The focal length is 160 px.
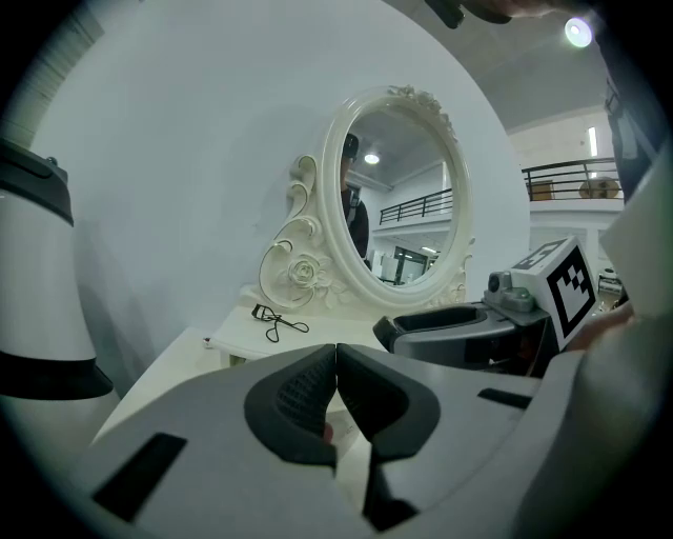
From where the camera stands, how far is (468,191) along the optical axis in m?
0.44

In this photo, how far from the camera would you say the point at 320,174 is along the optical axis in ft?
0.95

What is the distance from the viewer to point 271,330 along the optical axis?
0.782 ft

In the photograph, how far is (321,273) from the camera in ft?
1.09

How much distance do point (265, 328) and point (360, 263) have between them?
0.733 feet

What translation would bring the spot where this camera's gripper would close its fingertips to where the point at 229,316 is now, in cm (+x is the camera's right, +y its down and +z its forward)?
(-19.0, 3.1, 13.2)

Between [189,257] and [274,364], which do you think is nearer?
[274,364]

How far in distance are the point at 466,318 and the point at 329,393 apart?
158 millimetres

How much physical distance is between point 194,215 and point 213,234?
0.214 feet

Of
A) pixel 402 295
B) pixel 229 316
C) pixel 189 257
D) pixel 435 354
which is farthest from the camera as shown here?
pixel 402 295

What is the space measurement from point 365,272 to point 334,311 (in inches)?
4.41

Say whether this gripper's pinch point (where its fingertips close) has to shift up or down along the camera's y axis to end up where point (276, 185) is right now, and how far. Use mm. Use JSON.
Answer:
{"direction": "up", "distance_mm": 229}

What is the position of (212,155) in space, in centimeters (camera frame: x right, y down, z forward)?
(-26.6, -24.6, 25.5)

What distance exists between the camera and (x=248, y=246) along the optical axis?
1.023 ft

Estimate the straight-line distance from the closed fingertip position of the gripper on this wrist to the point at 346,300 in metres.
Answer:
0.25

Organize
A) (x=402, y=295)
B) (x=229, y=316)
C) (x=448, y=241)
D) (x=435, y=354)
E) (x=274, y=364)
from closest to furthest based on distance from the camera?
(x=274, y=364), (x=435, y=354), (x=229, y=316), (x=402, y=295), (x=448, y=241)

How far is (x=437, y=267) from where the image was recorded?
465 millimetres

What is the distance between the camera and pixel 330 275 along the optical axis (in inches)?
13.39

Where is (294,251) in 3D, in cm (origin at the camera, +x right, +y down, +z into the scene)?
(-7.9, -3.3, 30.9)

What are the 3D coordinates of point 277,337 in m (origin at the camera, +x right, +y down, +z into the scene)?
(-0.088, 0.106, 0.224)

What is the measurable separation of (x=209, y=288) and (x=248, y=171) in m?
0.27

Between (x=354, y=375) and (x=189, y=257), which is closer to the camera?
(x=354, y=375)

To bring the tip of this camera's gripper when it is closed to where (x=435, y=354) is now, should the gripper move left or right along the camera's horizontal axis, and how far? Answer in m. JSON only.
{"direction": "right", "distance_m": 0.074}

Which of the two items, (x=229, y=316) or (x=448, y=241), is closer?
(x=229, y=316)

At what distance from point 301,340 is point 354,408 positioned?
0.575ft

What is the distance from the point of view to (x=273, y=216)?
317 mm

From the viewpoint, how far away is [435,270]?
0.47m
